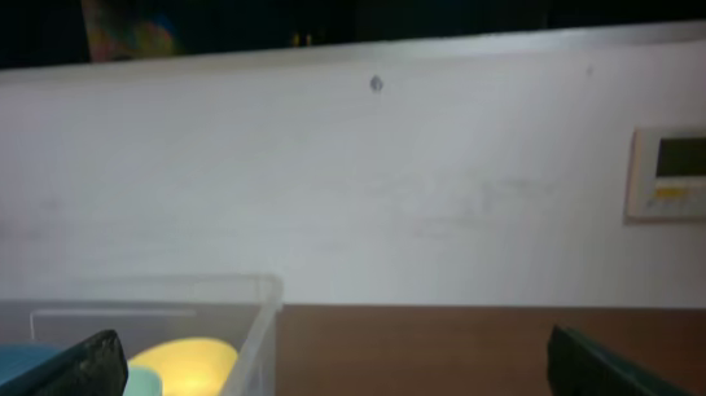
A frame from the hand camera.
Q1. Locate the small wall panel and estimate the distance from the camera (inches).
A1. (683, 171), 23 in

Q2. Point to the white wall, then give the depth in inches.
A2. (369, 187), 24 in

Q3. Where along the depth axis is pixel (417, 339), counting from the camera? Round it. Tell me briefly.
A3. Approximately 22 in.

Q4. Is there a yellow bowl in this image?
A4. yes

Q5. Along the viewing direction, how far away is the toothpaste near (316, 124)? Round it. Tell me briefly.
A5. This photo doesn't show any toothpaste.

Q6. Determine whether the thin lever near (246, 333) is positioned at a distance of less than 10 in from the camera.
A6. I can't answer that: there isn't a thin lever in the photo.

